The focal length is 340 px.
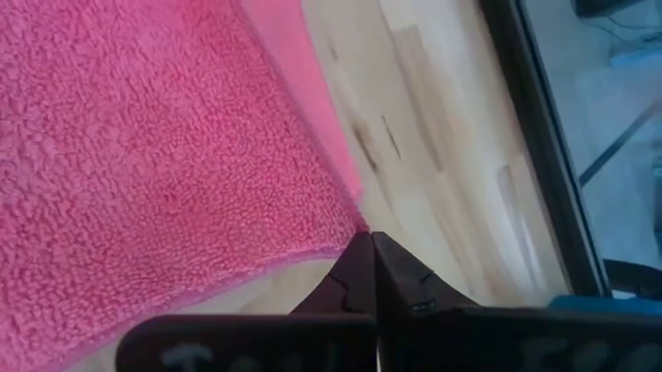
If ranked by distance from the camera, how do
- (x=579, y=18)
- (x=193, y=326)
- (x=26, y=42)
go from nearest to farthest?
(x=193, y=326), (x=26, y=42), (x=579, y=18)

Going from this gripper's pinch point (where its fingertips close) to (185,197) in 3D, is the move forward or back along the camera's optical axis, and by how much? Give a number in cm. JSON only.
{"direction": "forward", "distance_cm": 2.8}

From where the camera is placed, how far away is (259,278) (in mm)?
156

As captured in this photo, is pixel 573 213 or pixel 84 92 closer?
pixel 84 92

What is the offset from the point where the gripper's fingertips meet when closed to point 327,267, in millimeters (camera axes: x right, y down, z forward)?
(-13, 22, 65)

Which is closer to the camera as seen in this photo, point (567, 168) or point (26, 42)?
point (26, 42)

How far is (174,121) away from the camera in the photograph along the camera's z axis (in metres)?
0.137

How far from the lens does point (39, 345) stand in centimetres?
11.3

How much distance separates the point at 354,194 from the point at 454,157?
8.5 cm

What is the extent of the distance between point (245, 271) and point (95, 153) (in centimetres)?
7.4

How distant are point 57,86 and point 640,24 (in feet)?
10.429

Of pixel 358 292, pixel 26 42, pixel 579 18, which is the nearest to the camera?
pixel 358 292

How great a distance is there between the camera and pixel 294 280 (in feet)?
0.542

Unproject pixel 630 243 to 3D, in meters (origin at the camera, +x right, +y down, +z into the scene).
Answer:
(2.002, 0.371, 2.235)

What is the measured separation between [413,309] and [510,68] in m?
0.252

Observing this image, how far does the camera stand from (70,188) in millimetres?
119

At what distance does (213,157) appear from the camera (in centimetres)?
14.4

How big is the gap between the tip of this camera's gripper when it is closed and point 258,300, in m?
0.073

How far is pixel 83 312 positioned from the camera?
11.9cm

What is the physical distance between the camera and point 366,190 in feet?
0.620

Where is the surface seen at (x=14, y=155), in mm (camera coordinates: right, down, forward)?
(-108, -11, 113)

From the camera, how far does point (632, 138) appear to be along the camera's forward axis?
7.593 feet

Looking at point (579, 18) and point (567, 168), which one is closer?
point (567, 168)

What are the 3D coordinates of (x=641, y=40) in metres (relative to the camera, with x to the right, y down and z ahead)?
(2.170, -1.035, 2.340)

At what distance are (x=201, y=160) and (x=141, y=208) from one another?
2.9 cm

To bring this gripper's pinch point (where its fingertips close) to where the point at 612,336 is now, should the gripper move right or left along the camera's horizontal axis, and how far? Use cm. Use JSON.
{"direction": "right", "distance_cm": 1.9}

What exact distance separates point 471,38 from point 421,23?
1.89 inches
